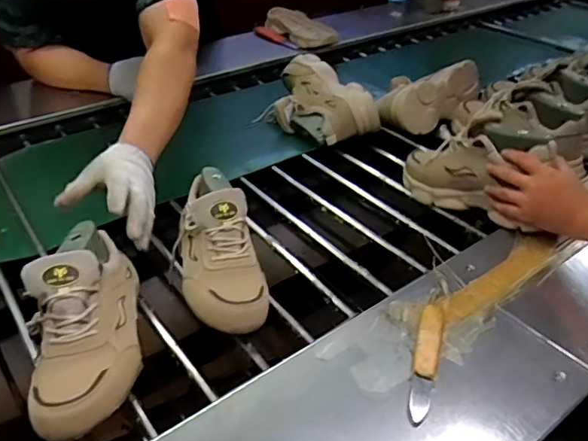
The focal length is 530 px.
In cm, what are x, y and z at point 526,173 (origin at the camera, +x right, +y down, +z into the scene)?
(32.5, -6.5, 72.8)

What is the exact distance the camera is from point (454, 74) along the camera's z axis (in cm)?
111.0

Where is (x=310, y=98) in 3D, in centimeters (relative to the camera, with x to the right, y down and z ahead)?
(3.6, -24.8, 109.0)

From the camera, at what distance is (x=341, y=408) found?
53.8 centimetres

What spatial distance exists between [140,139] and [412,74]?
2.894 ft

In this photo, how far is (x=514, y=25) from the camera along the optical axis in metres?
1.746

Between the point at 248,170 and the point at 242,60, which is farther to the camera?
the point at 242,60

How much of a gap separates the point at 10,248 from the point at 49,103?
0.606m

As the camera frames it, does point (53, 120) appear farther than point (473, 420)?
Yes

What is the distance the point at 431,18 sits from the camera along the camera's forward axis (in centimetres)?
165.2

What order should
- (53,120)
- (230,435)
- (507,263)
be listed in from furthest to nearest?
(53,120) > (507,263) > (230,435)

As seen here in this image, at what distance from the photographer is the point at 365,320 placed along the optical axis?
644mm

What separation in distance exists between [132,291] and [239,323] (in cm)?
14.8

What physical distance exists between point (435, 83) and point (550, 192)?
0.439 m

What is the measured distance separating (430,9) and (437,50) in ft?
0.601

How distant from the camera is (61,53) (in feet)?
3.932

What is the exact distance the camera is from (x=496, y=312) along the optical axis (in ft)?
2.097

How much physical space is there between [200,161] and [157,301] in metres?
0.307

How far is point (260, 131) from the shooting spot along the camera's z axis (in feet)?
3.714

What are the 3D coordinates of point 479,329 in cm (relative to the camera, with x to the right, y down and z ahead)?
(22.1, 13.0, 61.7)

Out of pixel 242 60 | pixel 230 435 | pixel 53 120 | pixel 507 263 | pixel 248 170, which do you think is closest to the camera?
pixel 230 435

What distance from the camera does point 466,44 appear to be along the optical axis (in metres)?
1.565

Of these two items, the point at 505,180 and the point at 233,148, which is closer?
the point at 505,180
